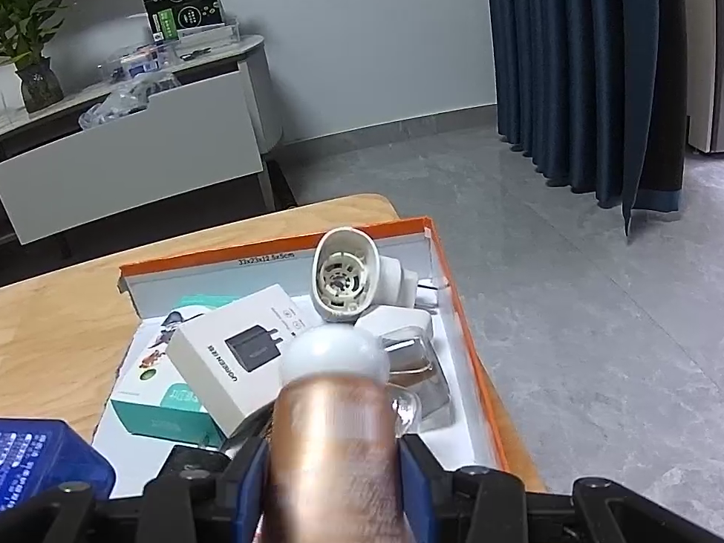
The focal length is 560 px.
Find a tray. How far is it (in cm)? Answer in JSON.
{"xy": [454, 379], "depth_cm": 28.0}
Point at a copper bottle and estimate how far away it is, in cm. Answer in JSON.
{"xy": [337, 486], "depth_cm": 11.5}
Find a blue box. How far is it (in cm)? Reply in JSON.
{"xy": [21, 479], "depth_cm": 15.0}
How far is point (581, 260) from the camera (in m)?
1.041
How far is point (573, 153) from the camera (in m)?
1.208
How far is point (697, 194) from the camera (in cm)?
117.8
